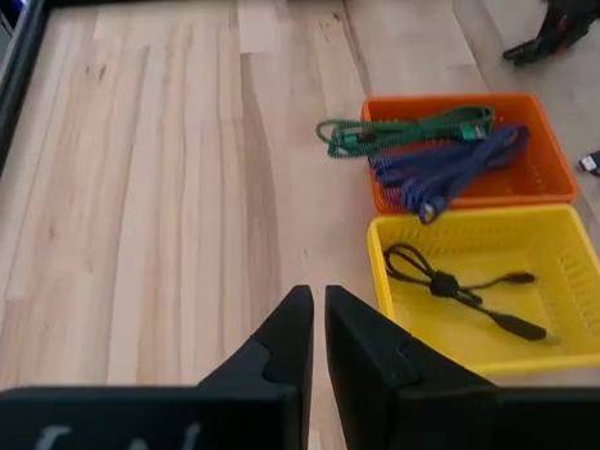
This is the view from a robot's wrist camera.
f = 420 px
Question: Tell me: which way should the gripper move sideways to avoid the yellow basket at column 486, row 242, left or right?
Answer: left

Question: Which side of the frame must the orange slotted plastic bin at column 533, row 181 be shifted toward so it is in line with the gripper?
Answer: left

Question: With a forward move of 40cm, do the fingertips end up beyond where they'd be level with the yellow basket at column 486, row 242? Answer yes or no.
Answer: yes

